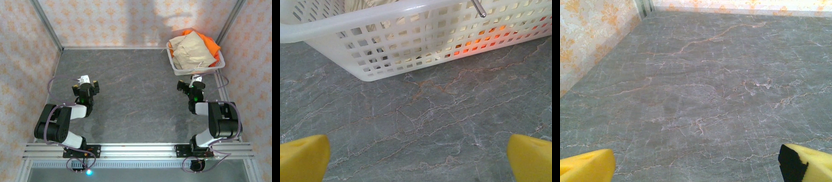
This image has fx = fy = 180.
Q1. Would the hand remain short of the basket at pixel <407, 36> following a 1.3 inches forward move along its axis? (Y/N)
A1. Y.

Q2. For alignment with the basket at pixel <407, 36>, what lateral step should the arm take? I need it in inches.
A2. Left 0.3 inches.

